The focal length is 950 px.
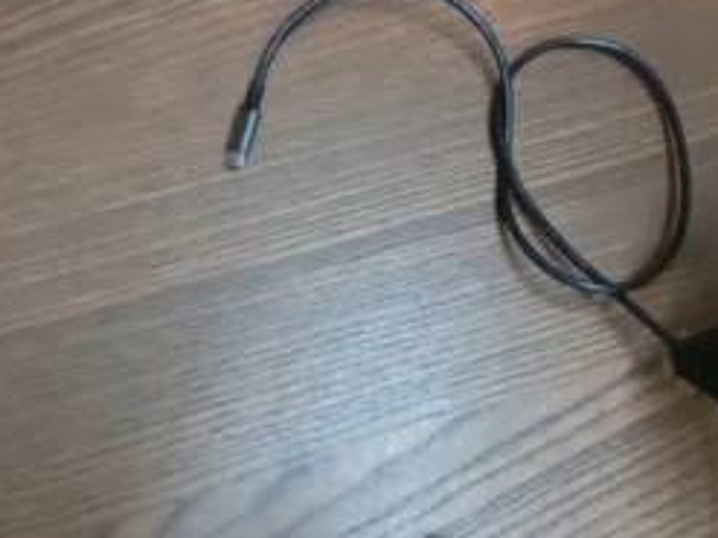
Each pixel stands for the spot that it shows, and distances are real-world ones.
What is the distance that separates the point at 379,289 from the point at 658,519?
0.168m

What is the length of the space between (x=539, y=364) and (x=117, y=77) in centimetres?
23.8

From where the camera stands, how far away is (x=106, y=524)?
15.66 inches

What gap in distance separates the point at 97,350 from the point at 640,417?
0.250 m

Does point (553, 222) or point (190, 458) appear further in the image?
point (553, 222)

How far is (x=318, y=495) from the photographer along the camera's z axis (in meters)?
0.411

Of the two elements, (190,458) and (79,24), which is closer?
(190,458)

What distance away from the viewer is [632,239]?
463mm

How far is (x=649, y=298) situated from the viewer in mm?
456

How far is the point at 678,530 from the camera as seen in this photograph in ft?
1.396

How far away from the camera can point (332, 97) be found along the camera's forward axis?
0.464m

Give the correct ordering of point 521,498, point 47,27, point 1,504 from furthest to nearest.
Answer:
point 47,27, point 521,498, point 1,504

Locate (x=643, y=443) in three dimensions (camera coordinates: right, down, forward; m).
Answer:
(0.135, 0.082, 0.435)

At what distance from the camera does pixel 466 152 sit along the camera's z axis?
0.465 m

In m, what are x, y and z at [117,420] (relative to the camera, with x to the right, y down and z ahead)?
(-0.102, 0.065, 0.410)

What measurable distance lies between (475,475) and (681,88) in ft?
0.761

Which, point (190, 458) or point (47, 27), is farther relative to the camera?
point (47, 27)

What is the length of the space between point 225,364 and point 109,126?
0.123 metres

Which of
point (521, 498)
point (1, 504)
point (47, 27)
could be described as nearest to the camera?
point (1, 504)

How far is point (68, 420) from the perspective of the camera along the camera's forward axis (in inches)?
16.05

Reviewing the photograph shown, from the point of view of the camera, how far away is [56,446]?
1.326 ft

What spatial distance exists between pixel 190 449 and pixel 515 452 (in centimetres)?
14.5

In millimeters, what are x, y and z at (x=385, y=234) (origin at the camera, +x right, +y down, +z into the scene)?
(13, -16, 447)
